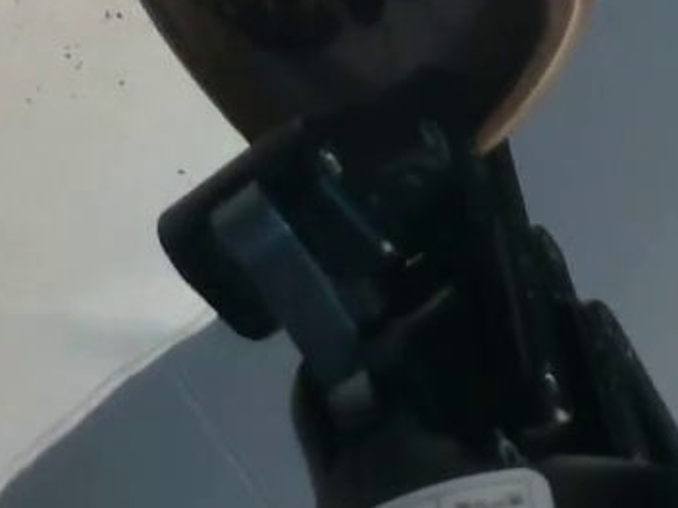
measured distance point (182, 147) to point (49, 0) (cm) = 15.6
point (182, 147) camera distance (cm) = 58.0
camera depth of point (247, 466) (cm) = 133.4
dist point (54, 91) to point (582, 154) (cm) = 83.5
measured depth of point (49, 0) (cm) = 43.3
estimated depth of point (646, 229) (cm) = 119.4
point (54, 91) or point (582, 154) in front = point (54, 91)
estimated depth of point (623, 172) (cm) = 120.9
